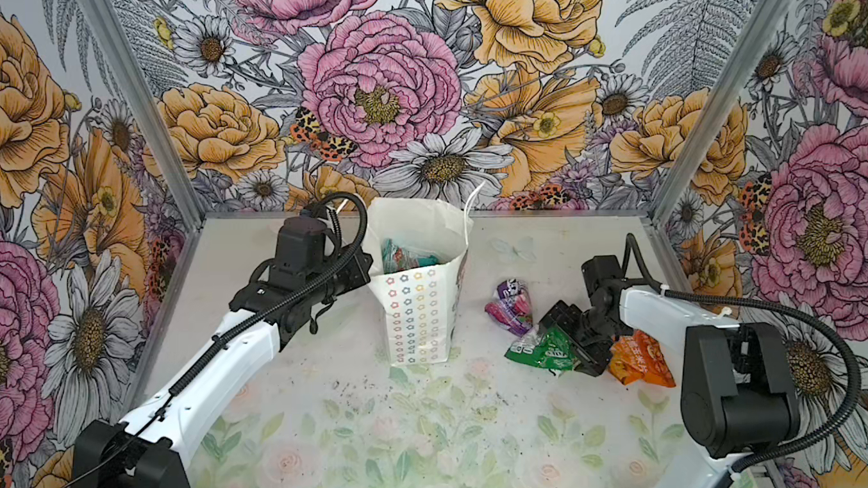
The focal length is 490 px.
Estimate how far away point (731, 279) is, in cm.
100.9
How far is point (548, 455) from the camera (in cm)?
86.3
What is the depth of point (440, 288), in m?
0.814
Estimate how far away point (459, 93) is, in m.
1.022
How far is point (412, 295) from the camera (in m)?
0.813
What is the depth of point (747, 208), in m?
0.965
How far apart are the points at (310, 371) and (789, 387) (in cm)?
75.2
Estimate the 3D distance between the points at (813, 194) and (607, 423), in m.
0.520
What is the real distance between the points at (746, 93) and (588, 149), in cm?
31.1
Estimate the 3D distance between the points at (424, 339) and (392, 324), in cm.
9.1
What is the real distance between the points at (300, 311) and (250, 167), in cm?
67.8
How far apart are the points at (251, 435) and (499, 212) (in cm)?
79.8
